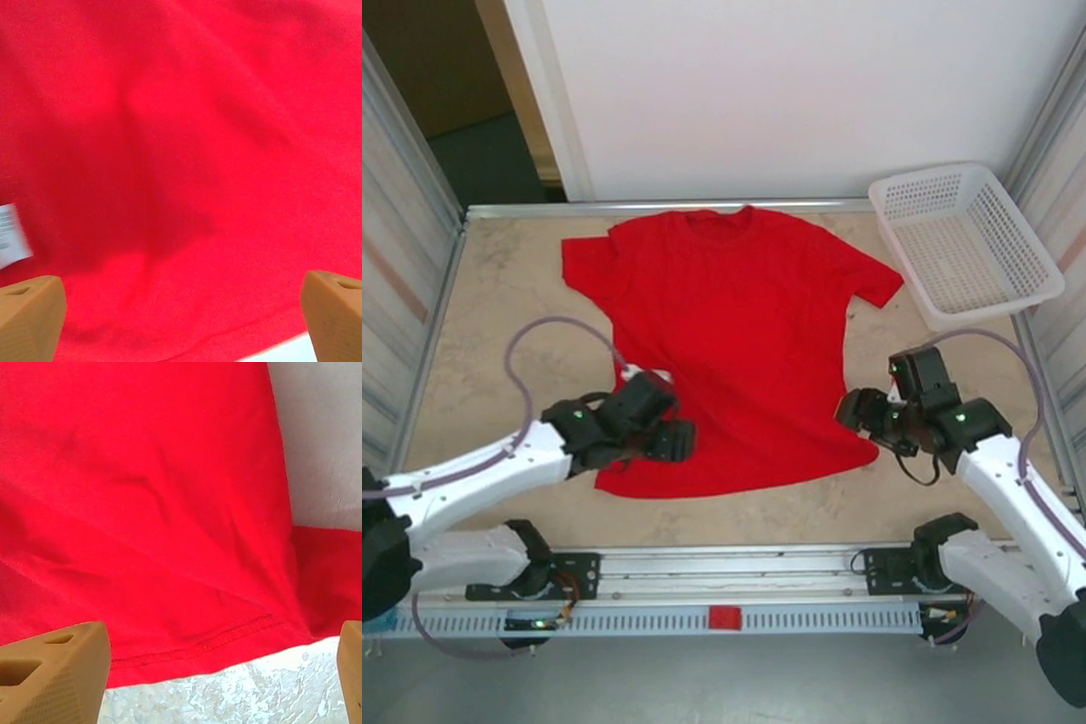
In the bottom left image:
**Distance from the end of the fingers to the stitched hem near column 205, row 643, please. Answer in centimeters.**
approx. 13.2 centimeters

